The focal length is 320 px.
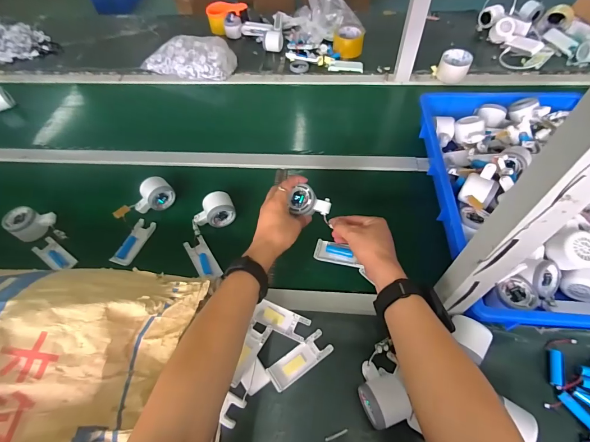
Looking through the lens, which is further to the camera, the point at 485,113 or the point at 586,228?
the point at 485,113

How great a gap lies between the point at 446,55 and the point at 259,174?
690 millimetres

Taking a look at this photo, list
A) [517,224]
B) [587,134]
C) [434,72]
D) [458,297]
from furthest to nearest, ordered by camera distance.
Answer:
[434,72], [458,297], [517,224], [587,134]

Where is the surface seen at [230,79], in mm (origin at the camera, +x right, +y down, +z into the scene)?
(-206, -451, 1014)

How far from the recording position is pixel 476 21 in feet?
3.861

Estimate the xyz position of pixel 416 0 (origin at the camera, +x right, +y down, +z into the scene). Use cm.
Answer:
(30.0, -54.4, 78.6)

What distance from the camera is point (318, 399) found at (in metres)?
0.484

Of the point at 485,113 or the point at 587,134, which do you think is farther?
the point at 485,113

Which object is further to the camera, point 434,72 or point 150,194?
point 434,72

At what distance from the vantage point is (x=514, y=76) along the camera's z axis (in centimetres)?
93.4

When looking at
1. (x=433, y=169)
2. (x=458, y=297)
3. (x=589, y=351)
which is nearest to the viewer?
(x=458, y=297)

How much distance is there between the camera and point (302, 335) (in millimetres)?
524

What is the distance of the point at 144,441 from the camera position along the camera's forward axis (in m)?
0.275

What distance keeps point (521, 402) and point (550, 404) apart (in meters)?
0.039

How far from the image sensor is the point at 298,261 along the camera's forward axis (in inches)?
26.40

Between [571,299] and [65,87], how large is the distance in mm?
1521

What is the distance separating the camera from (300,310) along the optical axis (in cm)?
54.0

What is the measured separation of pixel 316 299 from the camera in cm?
55.6

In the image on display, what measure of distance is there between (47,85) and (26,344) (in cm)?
106.4

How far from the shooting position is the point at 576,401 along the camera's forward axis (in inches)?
17.86

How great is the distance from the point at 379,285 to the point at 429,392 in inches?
5.59

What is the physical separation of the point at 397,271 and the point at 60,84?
127.3 cm

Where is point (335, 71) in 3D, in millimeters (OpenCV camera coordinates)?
(127, -471, 1002)
